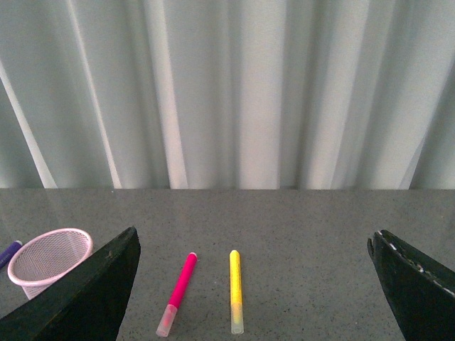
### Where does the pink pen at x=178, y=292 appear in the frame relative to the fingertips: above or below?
Below.

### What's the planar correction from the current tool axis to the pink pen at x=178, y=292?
Left 7.7 centimeters, down 27.3 centimeters.

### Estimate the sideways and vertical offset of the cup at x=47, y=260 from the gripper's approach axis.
Left 24.6 centimeters, down 21.5 centimeters.

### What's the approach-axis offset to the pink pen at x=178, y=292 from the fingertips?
About 18.3 centimeters.

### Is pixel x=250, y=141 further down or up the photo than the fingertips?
Up.

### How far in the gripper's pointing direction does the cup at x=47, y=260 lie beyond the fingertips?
About 18.7 centimeters.

